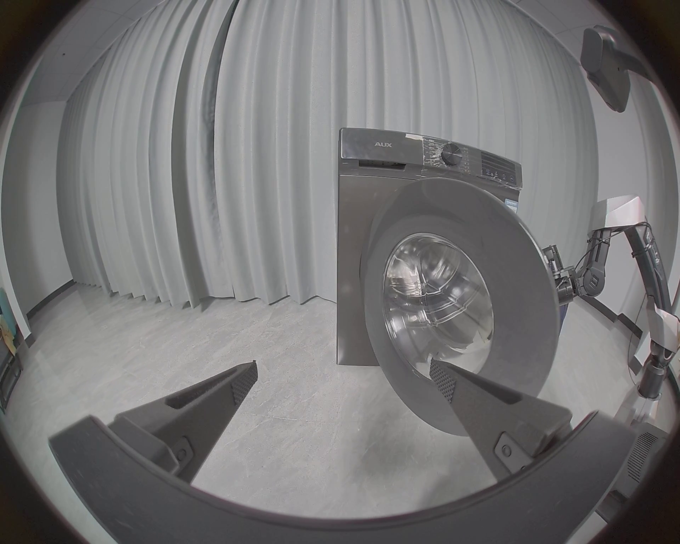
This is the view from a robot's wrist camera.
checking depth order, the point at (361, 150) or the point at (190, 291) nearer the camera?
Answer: the point at (361, 150)
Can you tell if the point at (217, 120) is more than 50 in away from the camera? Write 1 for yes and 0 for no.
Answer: 0
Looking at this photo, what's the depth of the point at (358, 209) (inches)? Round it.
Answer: 18 in
